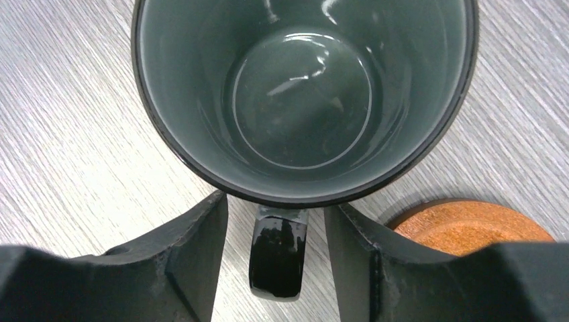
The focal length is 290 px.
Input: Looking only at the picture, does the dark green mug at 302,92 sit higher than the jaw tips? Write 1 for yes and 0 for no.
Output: 1
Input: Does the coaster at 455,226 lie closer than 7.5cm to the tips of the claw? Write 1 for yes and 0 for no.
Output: 0
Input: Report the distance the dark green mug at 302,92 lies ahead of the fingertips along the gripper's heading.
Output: approximately 47mm
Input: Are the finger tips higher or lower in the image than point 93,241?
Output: higher
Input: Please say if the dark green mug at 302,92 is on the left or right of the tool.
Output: right
